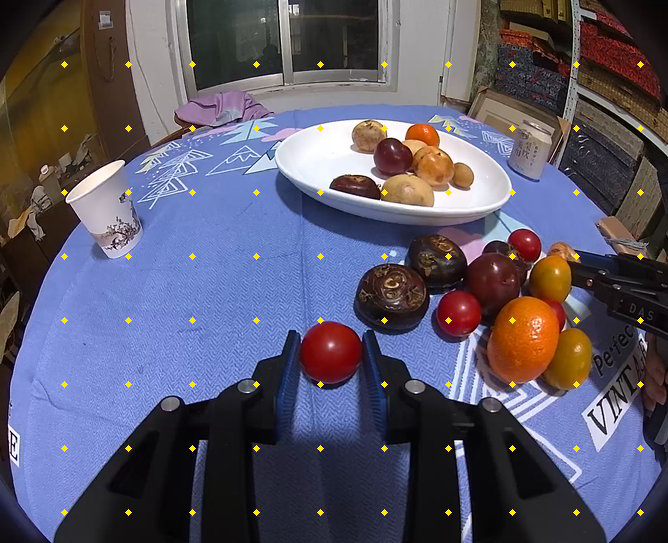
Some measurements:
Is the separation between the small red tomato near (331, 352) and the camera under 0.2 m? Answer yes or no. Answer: yes
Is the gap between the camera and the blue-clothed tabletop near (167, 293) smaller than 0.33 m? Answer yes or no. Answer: yes
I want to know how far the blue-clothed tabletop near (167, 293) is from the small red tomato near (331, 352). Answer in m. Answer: ~0.137 m
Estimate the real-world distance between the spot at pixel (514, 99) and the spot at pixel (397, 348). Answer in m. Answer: ~1.536 m
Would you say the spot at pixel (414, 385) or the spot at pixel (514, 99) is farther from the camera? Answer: the spot at pixel (514, 99)
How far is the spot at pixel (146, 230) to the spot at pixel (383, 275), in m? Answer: ~0.249 m
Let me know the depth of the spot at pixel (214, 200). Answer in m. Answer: ~0.250 m
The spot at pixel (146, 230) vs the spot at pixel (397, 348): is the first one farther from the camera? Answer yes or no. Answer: yes
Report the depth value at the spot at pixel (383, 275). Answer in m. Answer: ~0.146 m
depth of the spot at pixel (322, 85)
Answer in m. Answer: ~1.072 m
